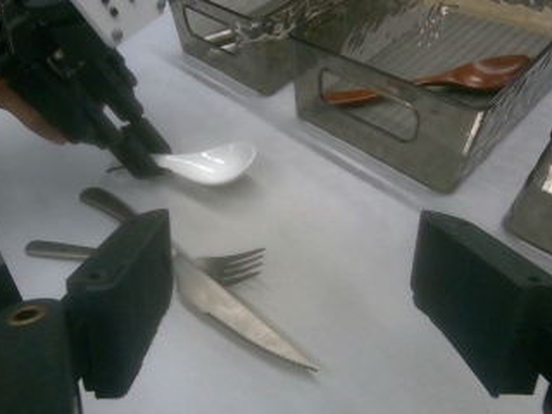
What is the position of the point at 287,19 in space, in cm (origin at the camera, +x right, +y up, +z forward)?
(0.9, 16.2, 32.5)

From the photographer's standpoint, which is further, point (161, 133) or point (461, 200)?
point (161, 133)

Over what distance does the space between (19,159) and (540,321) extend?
1.321 ft

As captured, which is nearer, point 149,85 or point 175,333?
point 175,333

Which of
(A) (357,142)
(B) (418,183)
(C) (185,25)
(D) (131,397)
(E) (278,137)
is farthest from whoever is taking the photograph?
(C) (185,25)

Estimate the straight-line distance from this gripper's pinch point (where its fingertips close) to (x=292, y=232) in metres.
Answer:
0.152

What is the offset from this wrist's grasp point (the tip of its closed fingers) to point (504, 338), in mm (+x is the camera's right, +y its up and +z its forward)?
(40, -19, -39)

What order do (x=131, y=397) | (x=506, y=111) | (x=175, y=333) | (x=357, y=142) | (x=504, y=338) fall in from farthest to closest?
(x=357, y=142) > (x=506, y=111) > (x=175, y=333) > (x=131, y=397) > (x=504, y=338)

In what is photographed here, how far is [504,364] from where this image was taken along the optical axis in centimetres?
7.5

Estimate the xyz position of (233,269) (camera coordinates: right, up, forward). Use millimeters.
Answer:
(-28, -42, 247)

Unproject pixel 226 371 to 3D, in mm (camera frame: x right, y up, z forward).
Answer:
(-28, -93, 209)

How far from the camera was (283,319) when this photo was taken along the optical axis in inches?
8.87

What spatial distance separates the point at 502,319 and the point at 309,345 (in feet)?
0.504

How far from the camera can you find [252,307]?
0.753 ft

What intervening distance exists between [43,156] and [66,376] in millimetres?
355

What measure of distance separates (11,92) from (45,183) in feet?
0.382

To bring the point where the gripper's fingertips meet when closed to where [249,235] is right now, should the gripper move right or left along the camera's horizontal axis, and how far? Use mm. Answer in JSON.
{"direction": "left", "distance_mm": 23}

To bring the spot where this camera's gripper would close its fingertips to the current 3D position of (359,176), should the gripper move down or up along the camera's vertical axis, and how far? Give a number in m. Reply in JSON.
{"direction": "up", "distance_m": 0.030}

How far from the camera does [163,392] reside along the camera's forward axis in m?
0.205

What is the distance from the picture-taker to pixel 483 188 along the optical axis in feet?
0.890

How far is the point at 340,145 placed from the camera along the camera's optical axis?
0.311m

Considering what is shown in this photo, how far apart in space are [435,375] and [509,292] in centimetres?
15.2

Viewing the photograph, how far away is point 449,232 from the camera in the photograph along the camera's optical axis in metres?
0.089

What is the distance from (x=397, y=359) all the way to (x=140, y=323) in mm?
170

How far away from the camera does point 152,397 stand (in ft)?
0.668

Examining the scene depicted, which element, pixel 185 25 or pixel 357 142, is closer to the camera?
pixel 357 142

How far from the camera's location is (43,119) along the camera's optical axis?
230 millimetres
